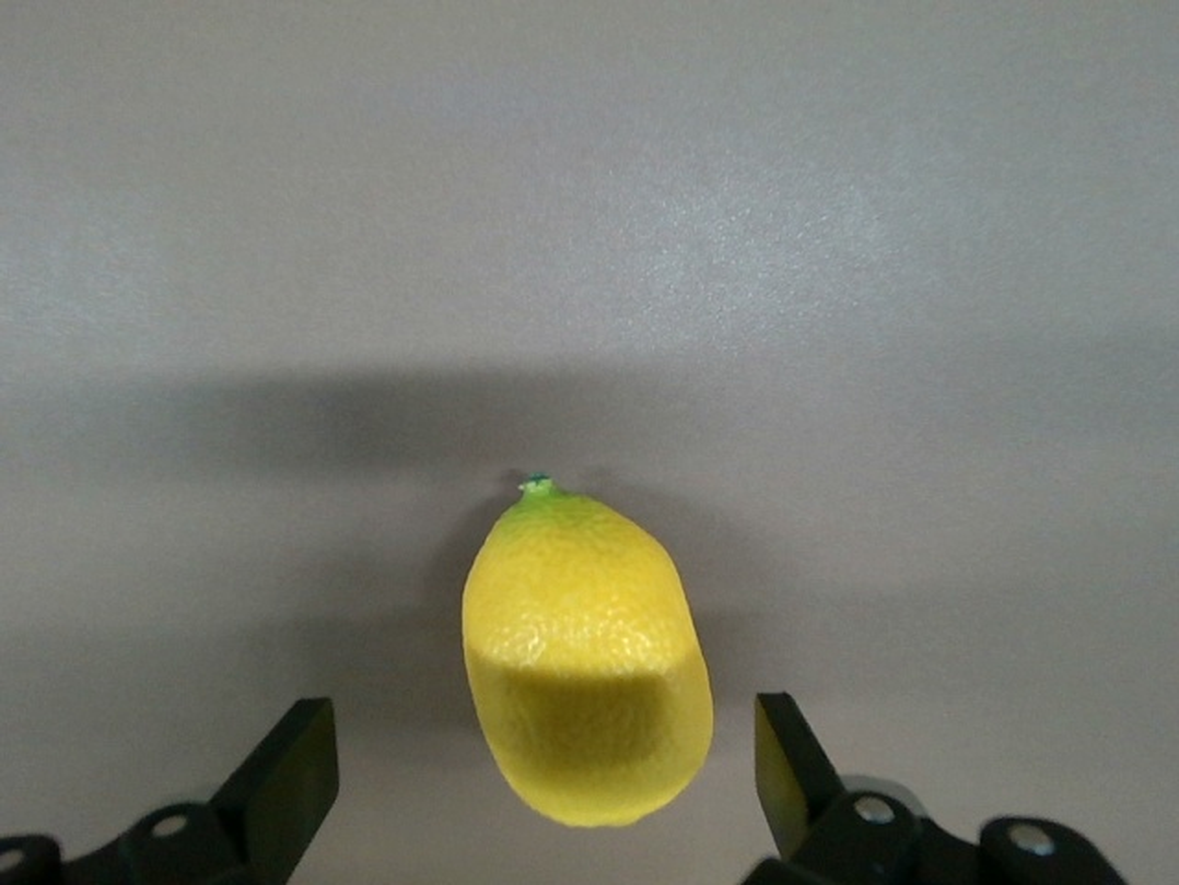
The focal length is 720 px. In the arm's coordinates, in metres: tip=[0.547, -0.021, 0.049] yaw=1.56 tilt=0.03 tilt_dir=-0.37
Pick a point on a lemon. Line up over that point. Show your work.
Lemon: at (586, 653)
Going straight down, the gripper lands at: (546, 705)
Error right in the picture ≈ 0.010 m
Error up in the picture ≈ 0.014 m
Picture right, in the arm's axes = (cos(yaw), sin(yaw)) = (cos(1.56), sin(1.56)) = (0.011, 1.000)
Picture up, in the arm's axes = (-sin(yaw), cos(yaw)) = (-1.000, 0.011)
Move = error right × picture right + error up × picture up = 0.010 × (0.011, 1.000) + 0.014 × (-1.000, 0.011) = (-0.014, 0.010) m
New position = tip + move = (0.547, -0.021) + (-0.014, 0.010) = (0.533, -0.011) m
Length of the move = √((-0.014)² + 0.010²) = 0.017 m
Lined up already (within 0.02 m)? 0.017 < 0.02, so yes
